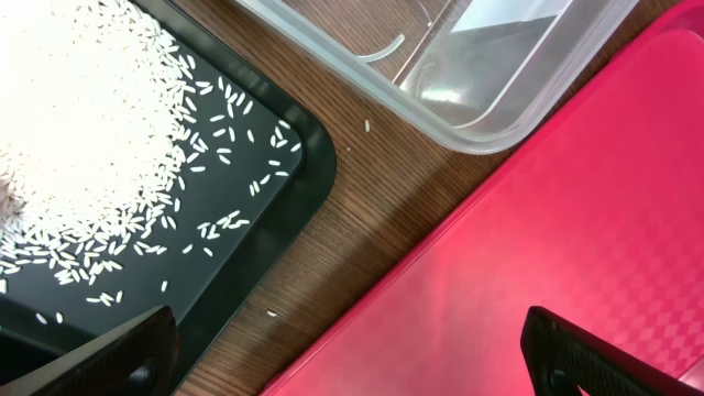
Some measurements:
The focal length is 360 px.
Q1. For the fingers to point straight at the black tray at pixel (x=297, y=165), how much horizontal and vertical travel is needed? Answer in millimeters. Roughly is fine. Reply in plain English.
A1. In its own frame, the gripper should go toward the black tray at pixel (x=297, y=165) by 27 mm to the left and 7 mm up.

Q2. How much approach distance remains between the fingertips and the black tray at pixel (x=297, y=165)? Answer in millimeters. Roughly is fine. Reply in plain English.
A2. Projected onto the approach axis, the distance from the fingertips to the black tray at pixel (x=297, y=165) comes to 100 mm.

